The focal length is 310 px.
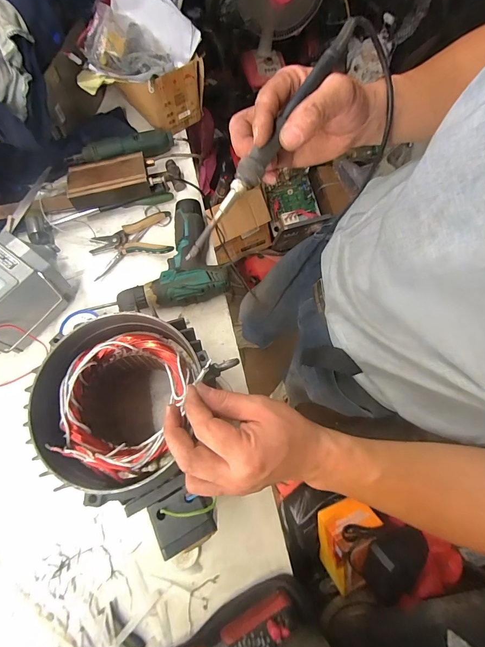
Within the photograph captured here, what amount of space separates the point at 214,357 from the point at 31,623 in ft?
1.316

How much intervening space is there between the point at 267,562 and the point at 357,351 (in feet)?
1.016

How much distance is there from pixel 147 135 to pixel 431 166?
0.573 m

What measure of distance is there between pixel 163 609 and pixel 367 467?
0.335 metres

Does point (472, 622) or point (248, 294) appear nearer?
point (472, 622)

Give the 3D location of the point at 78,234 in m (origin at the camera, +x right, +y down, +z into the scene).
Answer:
(-0.320, -0.175, 0.570)

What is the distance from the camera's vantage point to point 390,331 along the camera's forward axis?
0.346 metres

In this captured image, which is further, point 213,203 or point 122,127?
point 213,203

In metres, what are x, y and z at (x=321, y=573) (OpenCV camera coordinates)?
(0.179, 0.569, 0.787)

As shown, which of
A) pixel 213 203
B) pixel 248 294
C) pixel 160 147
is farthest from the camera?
pixel 213 203

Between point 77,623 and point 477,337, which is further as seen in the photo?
point 77,623

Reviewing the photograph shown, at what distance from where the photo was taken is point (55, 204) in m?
0.565

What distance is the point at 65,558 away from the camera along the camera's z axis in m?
0.421

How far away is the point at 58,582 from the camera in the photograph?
41.2 centimetres

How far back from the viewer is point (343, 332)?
390 millimetres

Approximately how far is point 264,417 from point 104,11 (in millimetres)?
701

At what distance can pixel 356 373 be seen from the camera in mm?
420

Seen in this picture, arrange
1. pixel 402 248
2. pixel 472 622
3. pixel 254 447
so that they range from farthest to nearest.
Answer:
pixel 472 622
pixel 402 248
pixel 254 447

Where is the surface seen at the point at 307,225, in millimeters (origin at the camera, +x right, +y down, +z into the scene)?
(224, -351, 1076)

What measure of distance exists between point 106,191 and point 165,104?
0.812 ft

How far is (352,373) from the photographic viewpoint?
1.379 ft

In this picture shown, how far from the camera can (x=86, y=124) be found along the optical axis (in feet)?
1.961

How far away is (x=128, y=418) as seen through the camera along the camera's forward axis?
1.613 feet
